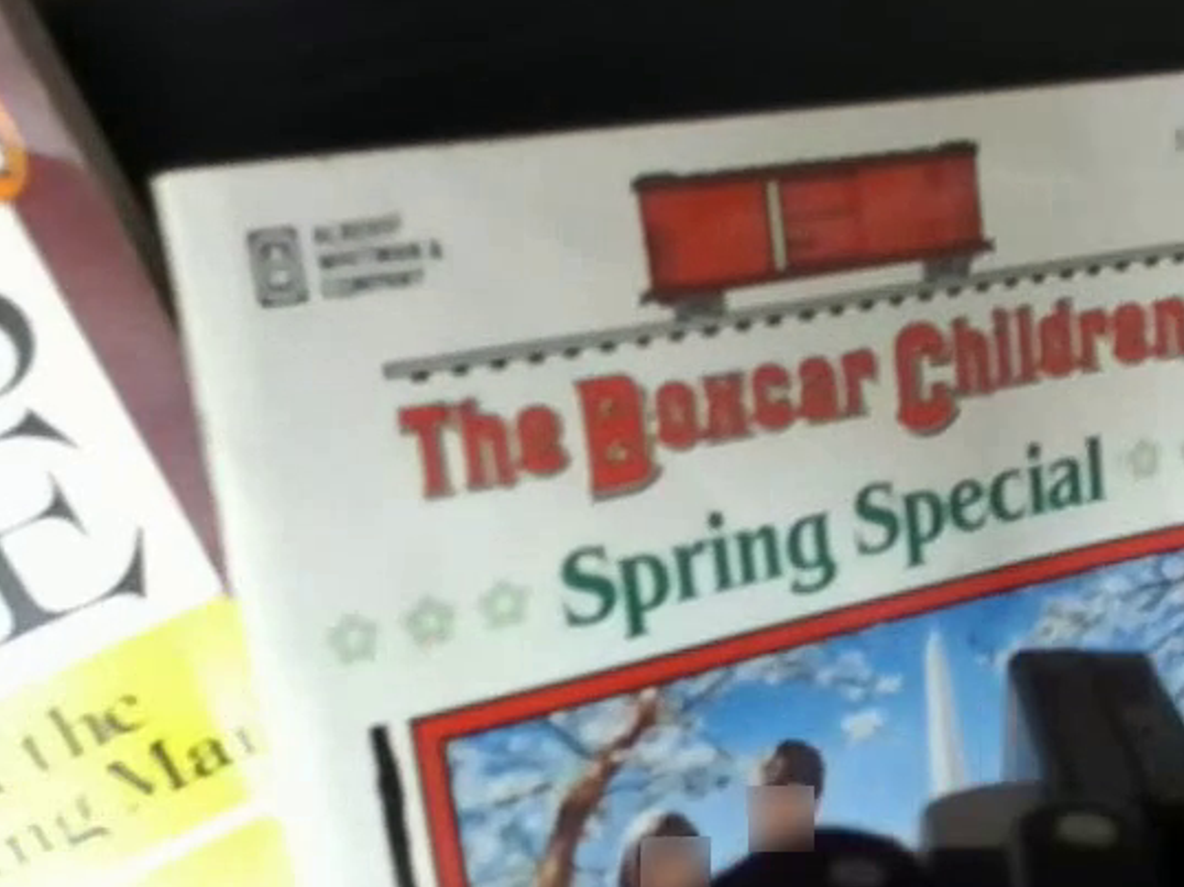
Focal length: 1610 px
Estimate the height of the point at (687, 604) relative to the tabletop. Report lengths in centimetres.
around 2.8 cm
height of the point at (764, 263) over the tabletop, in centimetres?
around 2.3 cm
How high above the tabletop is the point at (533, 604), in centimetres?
around 3.1 cm
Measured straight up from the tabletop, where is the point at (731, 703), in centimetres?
around 2.7 cm
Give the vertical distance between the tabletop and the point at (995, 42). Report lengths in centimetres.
around 0.0 cm
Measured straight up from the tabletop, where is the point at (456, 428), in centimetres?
around 3.2 cm
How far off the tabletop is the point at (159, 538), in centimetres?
around 3.1 cm
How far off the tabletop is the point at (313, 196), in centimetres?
around 3.5 cm
